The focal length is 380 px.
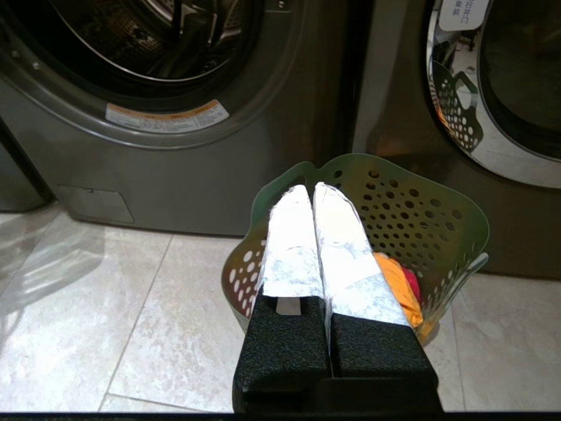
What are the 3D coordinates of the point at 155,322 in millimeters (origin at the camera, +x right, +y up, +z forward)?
(-266, -240, 820)

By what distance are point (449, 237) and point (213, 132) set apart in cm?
47.3

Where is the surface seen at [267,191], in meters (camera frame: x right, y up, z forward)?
(-0.017, 0.029, 0.573)

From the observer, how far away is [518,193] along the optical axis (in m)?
0.675

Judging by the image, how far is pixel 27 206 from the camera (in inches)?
39.21

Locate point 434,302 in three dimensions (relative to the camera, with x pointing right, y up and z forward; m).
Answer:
(0.283, -0.167, 0.694)

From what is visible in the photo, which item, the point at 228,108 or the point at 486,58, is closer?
the point at 486,58

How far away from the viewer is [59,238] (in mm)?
971

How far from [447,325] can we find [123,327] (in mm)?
696

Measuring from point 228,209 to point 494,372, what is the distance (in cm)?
64.5

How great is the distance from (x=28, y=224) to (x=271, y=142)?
72.2 centimetres

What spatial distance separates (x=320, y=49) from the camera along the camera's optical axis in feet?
1.913

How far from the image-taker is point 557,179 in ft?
2.051

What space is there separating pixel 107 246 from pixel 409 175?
73.1 centimetres

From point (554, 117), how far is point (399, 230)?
1.026 feet

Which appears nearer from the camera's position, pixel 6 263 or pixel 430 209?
pixel 430 209

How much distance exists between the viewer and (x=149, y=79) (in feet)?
2.522

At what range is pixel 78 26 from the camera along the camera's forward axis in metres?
0.744

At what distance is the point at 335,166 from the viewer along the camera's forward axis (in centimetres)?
69.4

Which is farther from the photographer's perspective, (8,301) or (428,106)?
(8,301)

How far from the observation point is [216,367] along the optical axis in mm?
755
